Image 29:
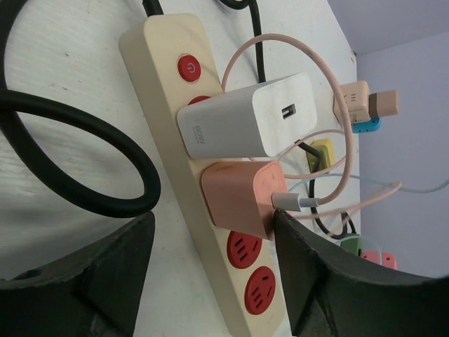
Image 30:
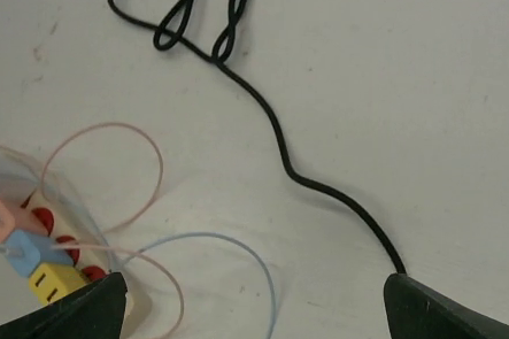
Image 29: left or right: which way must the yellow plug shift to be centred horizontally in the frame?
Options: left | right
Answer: left
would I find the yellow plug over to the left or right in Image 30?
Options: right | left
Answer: left
